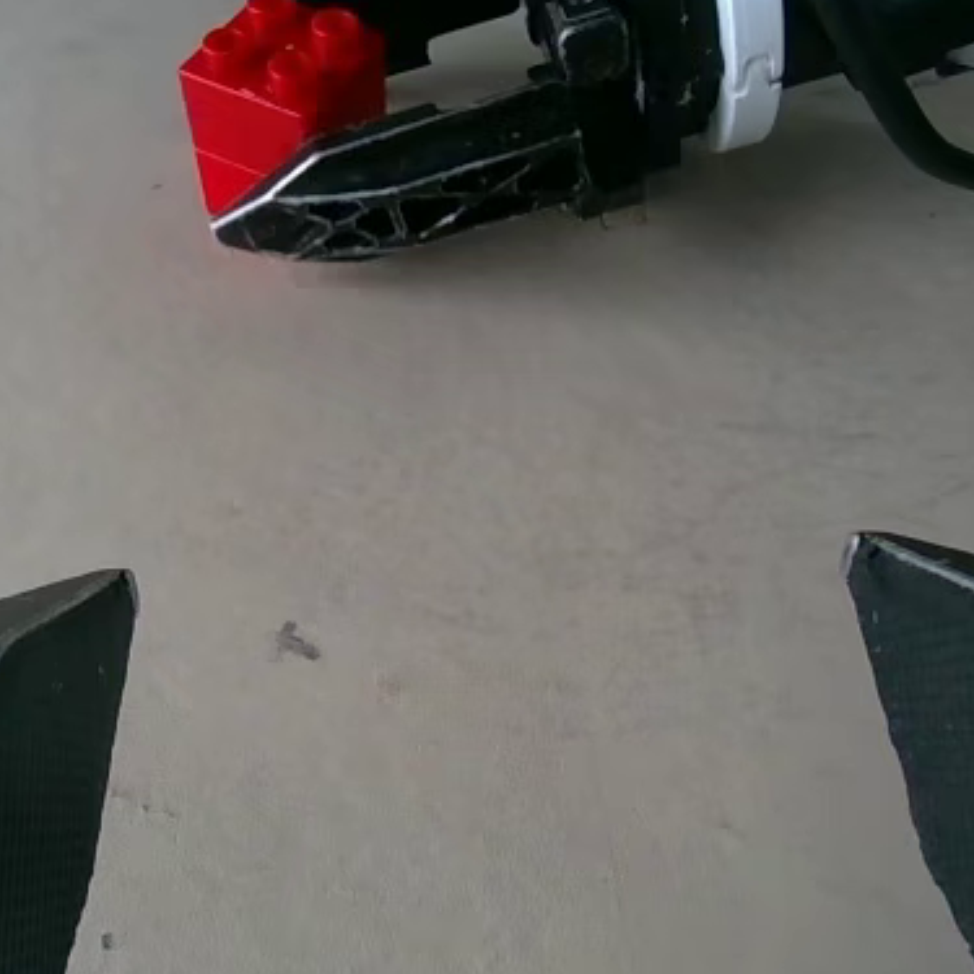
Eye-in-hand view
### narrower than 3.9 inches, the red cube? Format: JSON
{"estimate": true}

